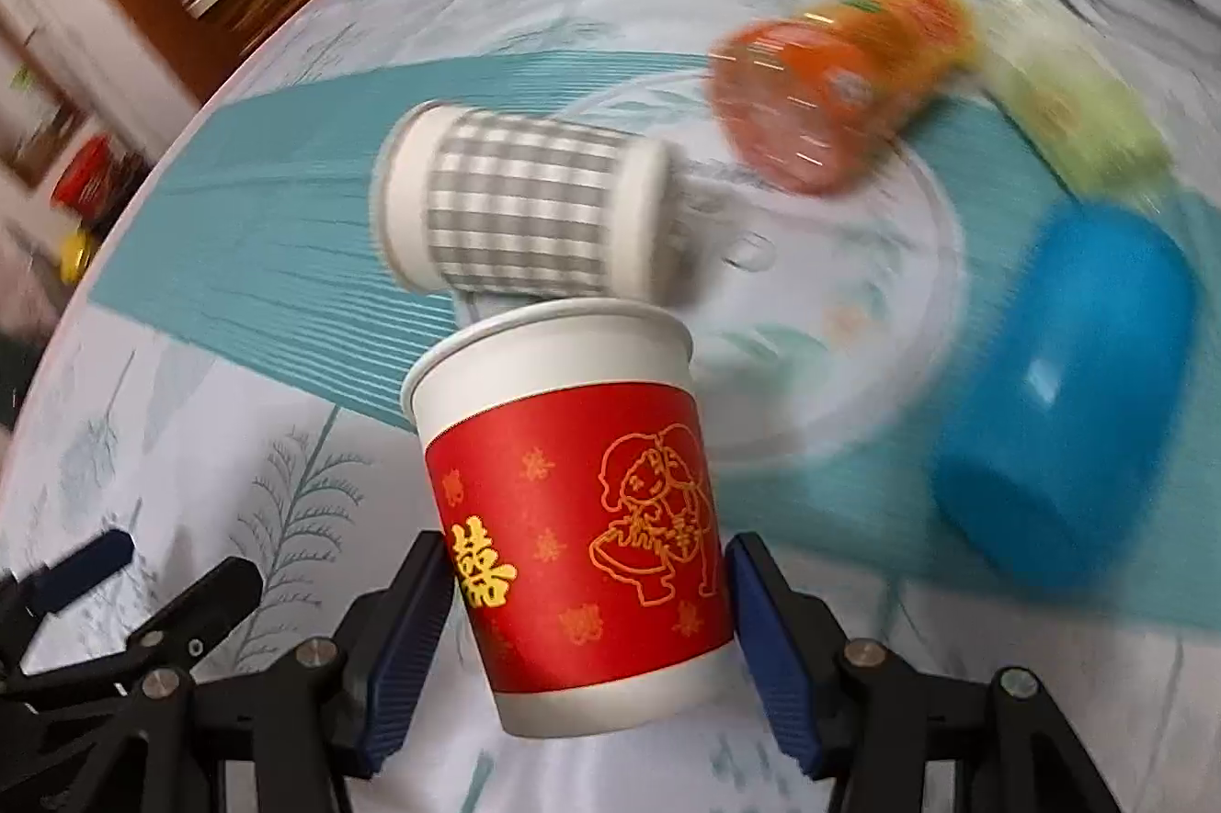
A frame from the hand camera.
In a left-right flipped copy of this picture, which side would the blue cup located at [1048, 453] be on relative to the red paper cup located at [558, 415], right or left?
left
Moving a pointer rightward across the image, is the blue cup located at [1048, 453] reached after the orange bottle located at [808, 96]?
yes
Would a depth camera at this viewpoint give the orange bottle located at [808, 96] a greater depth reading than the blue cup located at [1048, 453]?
yes
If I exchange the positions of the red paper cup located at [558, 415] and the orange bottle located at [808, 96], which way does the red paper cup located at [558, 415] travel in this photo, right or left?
right
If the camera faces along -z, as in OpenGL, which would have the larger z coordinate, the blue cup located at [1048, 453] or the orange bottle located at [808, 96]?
the blue cup
